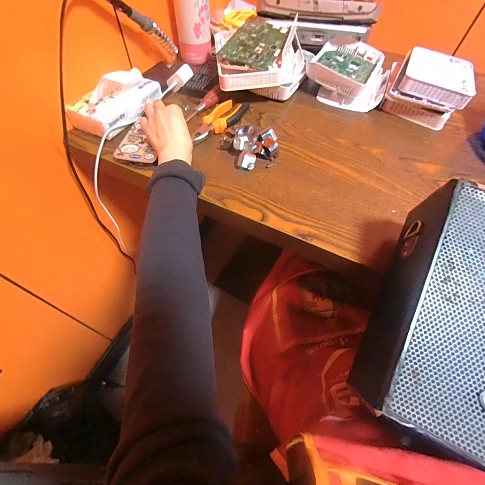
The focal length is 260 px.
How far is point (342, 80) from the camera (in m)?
0.545
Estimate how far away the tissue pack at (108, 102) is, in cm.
45.5
